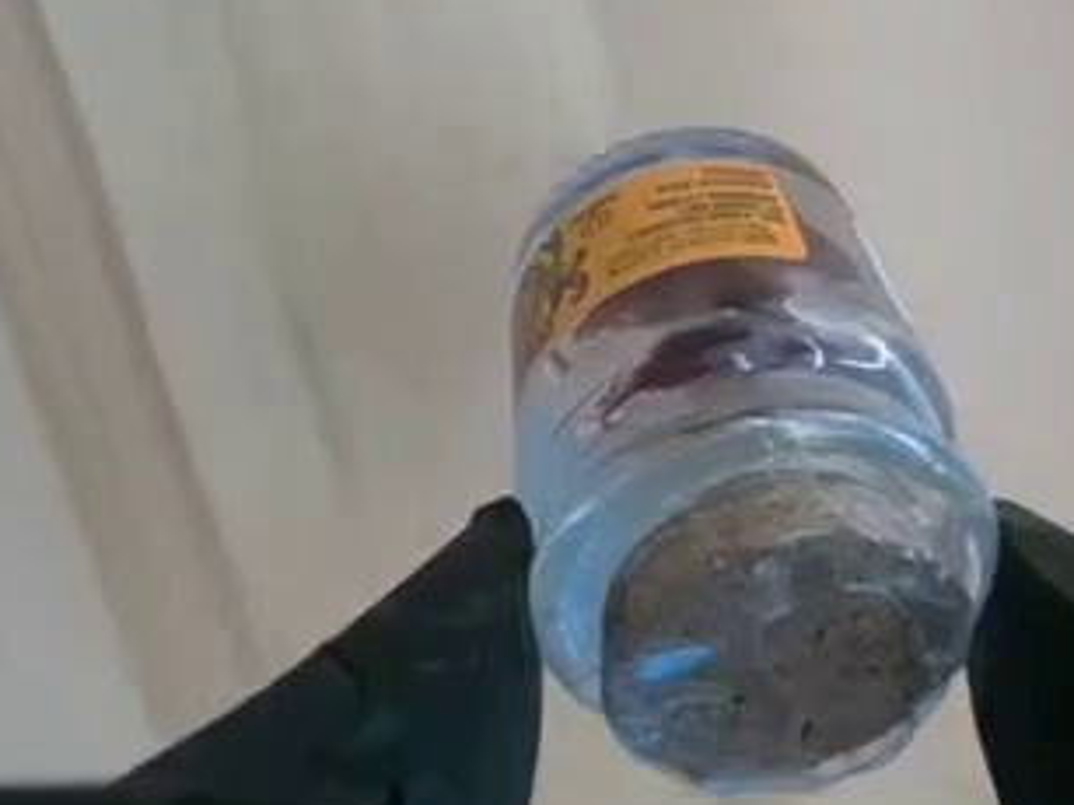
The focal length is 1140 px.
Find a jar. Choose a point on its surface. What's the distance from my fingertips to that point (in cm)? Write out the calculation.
Where the fingertips would meet: pixel (772, 558), depth ≈ 10.9 cm
Jar: pixel (757, 505), depth ≈ 8.3 cm
Forward = object depth - fingertip depth = 8.3 - 10.9 = -2.6 cm
Right of the fingertips ≈ -0.4 cm
Down from the fingertips ≈ -0.8 cm
Straight-line distance = sqrt(forward^2 + right^2 + down^2) = sqrt((-2.6)^2 + (-0.4)^2 + (-0.8)^2) = 2.7 cm
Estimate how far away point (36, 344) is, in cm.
20.8
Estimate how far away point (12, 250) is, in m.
0.20
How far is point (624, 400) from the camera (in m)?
0.09
